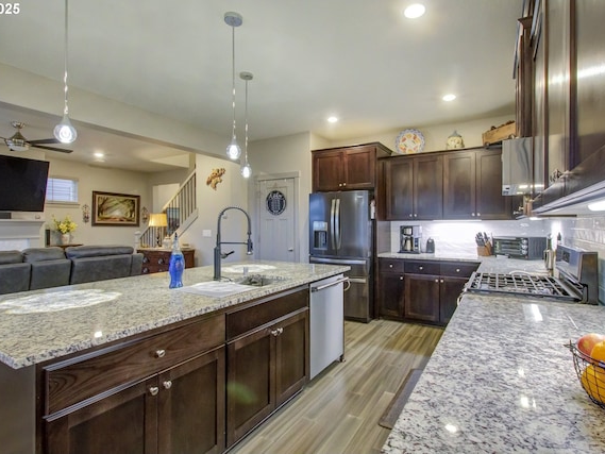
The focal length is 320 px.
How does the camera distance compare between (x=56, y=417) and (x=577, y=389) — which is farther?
(x=56, y=417)

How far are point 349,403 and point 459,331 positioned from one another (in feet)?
4.95

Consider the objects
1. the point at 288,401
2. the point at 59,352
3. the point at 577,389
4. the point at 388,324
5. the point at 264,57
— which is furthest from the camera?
the point at 388,324

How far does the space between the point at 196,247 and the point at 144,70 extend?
3.86m

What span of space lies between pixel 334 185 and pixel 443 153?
1524 millimetres

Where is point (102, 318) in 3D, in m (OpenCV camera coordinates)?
(-0.86, 0.39, 1.42)

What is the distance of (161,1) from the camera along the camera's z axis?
2.14 metres

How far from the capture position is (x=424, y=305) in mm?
4104

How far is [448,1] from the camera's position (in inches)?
82.2

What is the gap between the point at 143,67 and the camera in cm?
297

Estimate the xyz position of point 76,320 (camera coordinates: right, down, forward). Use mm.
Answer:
(-951, 394, 1388)

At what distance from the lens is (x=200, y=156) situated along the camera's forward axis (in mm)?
6303

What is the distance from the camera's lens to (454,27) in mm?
2345

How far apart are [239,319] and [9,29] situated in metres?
2.71

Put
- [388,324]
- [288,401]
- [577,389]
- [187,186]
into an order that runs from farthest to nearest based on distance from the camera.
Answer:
[187,186] > [388,324] > [288,401] > [577,389]

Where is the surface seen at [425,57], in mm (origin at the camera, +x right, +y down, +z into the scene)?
(1072, -1465, 2769)

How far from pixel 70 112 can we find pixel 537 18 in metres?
3.84

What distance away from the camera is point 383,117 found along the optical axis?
4248 mm

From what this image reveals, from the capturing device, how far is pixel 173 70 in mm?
3029

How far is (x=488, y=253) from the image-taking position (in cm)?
413

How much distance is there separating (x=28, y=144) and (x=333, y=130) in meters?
4.17

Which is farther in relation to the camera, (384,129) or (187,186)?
(187,186)

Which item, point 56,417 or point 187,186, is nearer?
point 56,417
